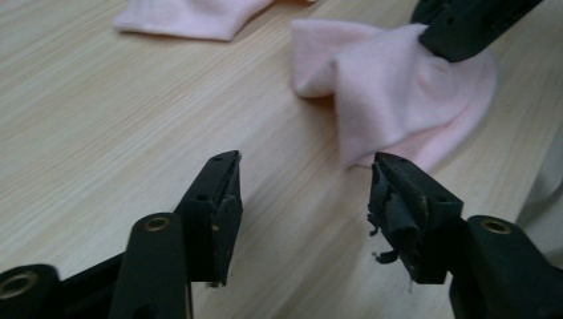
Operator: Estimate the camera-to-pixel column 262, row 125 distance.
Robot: It's roughly 13.1 cm from the lens.
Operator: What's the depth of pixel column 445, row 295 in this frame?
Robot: Depth: 10.2 cm.
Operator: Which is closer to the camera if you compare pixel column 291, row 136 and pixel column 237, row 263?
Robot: Should be pixel column 237, row 263.
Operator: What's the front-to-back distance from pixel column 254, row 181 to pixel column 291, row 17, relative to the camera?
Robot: By about 4.6 cm.
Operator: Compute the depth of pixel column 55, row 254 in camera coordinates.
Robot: About 10.2 cm.
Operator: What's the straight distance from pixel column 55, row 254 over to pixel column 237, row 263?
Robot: Estimated: 6.5 cm.
